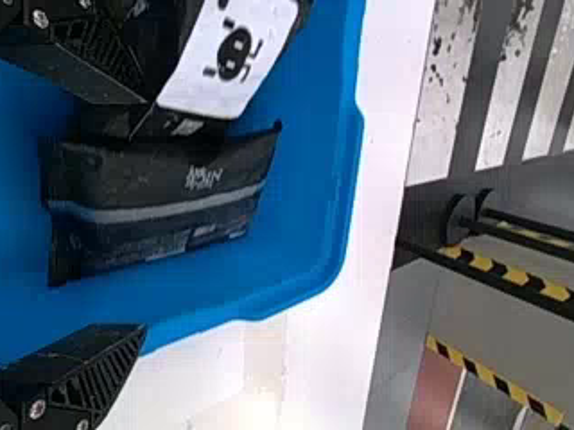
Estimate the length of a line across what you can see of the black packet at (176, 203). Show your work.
Actual size ≈ 12.3 cm
Opposite edges: (50, 214), (259, 197)
Apparent size = √((259 - 50)² + (214 - 197)²) = 210 px
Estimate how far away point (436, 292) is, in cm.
244.6
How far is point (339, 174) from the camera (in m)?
0.25
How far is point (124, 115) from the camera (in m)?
0.18
